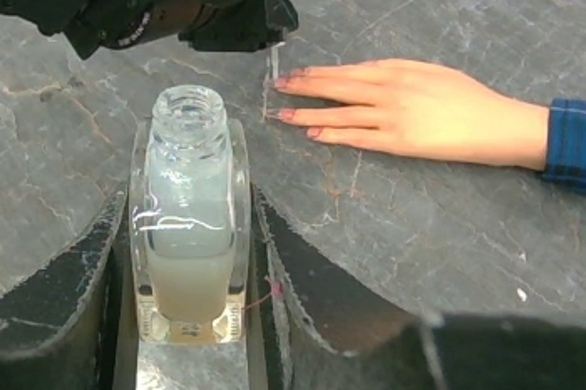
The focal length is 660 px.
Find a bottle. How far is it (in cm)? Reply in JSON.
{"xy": [190, 201], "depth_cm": 11.4}
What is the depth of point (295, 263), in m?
0.105
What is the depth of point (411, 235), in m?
0.440
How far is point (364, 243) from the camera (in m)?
0.438
